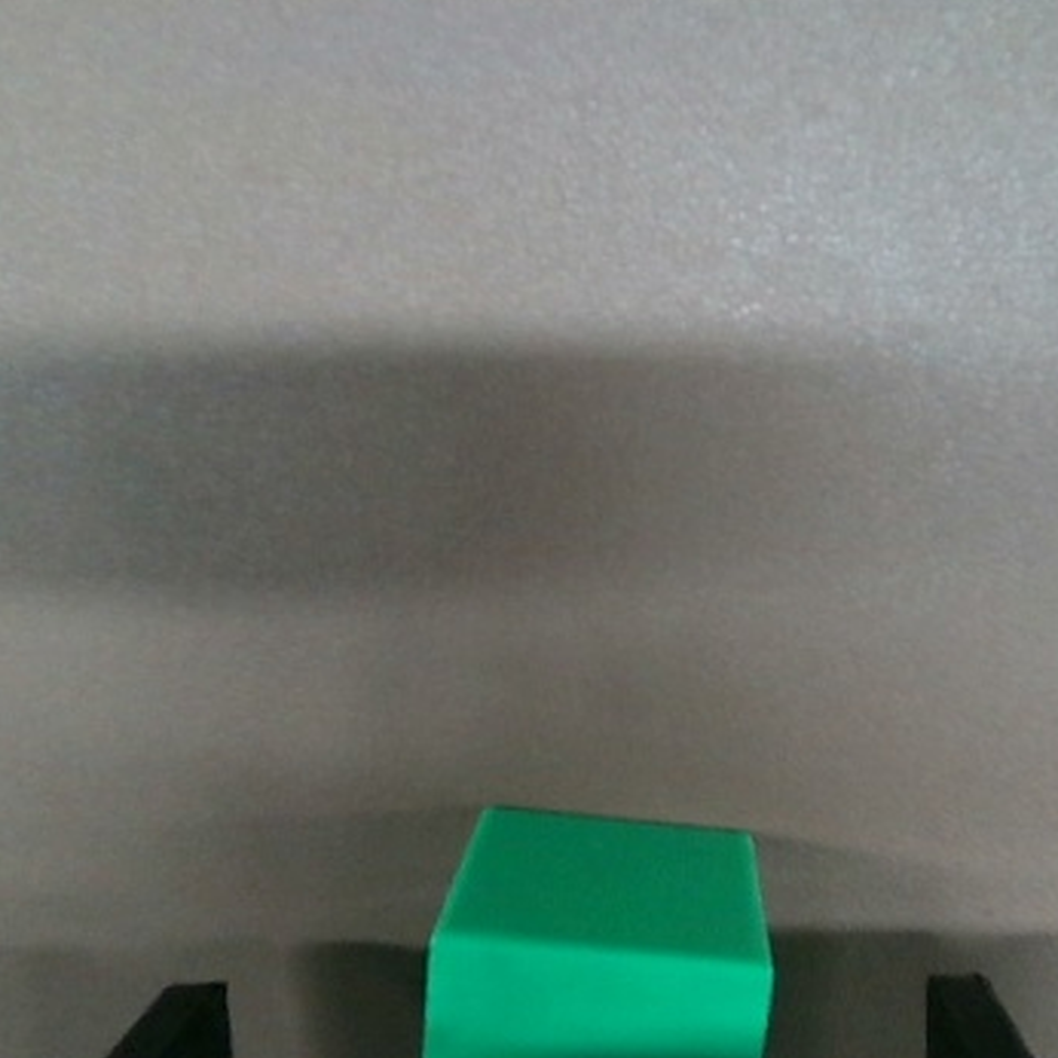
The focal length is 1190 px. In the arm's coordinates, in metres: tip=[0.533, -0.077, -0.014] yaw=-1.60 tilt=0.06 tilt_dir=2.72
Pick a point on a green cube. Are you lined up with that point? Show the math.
Green cube: pixel (600, 970)
Going straight down, the gripper lands at: (580, 1001)
Offset right in the picture ≈ 0.005 m
Offset up in the picture ≈ 0.026 m
Picture right, in the arm's axes = (cos(yaw), sin(yaw)) = (cos(-1.60), sin(-1.60)) = (-0.029, -1.000)
Picture up, in the arm's axes = (-sin(yaw), cos(yaw)) = (1.000, -0.029)
Move = offset right × picture right + offset up × picture up = 0.005 × (-0.029, -1.000) + 0.026 × (1.000, -0.029) = (0.026, -0.006) m
Target = tip + move = (0.533, -0.077) + (0.026, -0.006) = (0.559, -0.083) m
Distance to move = √(0.026² + (-0.006)²) = 0.027 m
Lined up (within 0.02 m)? 0.027 ≥ 0.02, so no
